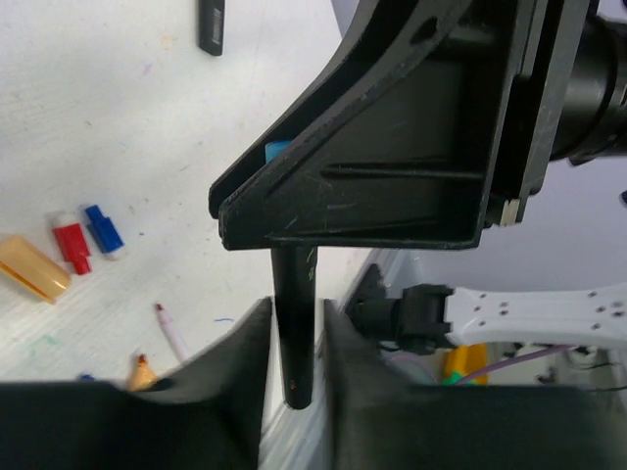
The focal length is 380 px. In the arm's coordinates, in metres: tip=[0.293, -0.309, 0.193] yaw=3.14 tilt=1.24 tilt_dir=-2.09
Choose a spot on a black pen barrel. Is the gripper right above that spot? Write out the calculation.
Black pen barrel: pixel (292, 284)
Going straight down, the gripper lands at: (73, 294)
Gap right in the picture ≈ -0.021 m (measured in the arm's xy plane; from this camera angle, the point appears right of the landing spot)
Gap up in the picture ≈ 0.006 m
Picture right, in the arm's axes = (cos(yaw), sin(yaw)) = (cos(3.14), sin(3.14)) = (-1.000, 0.002)
Picture up, in the arm's axes = (-sin(yaw), cos(yaw)) = (-0.002, -1.000)
Move = gap right × picture right + gap up × picture up = -0.021 × (-1.000, 0.002) + 0.006 × (-0.002, -1.000) = (0.021, -0.006) m
Goal = tip + move = (0.293, -0.309) + (0.021, -0.006) = (0.314, -0.315) m
Length of the move = √(0.021² + (-0.006)²) = 0.022 m
Lined up (within 0.02 m)? 0.022 ≥ 0.02, so no
